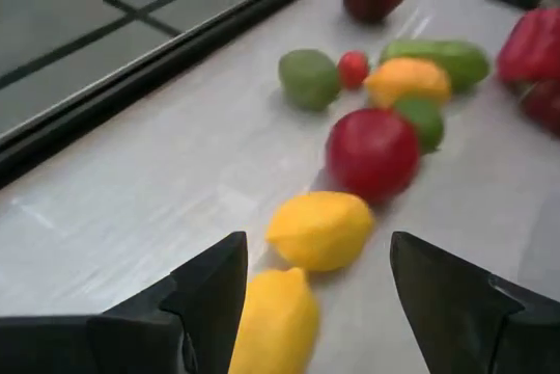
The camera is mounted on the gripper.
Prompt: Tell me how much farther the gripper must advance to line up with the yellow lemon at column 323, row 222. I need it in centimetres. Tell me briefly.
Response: Close to 8.1 centimeters.

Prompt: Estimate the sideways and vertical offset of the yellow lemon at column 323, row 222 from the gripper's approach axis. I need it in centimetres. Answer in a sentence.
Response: It's 1.0 centimeters right and 2.9 centimeters down in the gripper's frame.

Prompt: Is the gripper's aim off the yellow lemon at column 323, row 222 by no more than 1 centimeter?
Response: no

